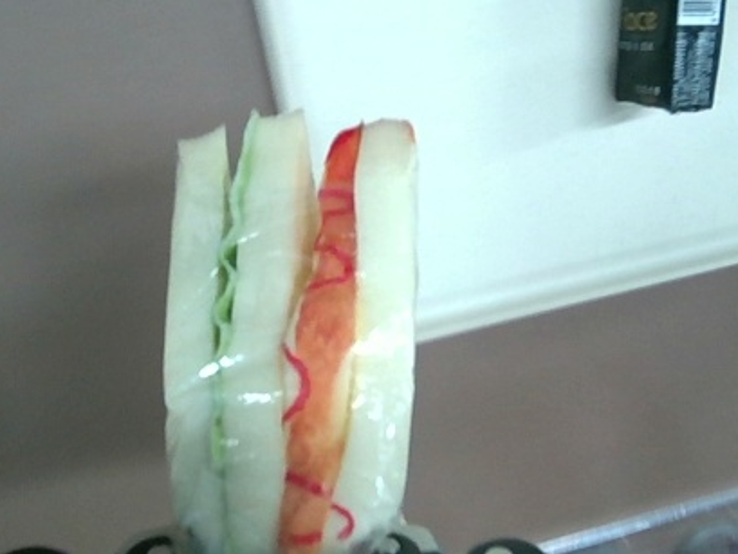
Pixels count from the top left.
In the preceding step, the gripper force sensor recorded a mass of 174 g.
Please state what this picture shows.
The picture shows a sandwich in clear wrapping in the foreground, with a pale surface and a dark package behind it.
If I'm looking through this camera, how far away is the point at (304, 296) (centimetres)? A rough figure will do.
Roughly 12 cm.
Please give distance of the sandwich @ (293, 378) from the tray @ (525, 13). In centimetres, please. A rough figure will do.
Roughly 29 cm.
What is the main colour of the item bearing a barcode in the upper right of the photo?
The item is mainly black.
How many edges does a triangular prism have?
Nine edges
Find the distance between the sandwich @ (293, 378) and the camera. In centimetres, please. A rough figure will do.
Roughly 11 cm.
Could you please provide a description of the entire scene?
A sandwich in transparent wrapping stands out in the foreground, showing pale bread with green and orange-red layers. Behind it lies a large white object with a raised edge, and a dark package with a barcode is at the upper right. The remaining background is a plain brownish-grey surface.
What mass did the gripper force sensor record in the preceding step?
The recorded mass was 174 g.
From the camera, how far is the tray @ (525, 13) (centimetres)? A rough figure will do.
Roughly 34 cm.
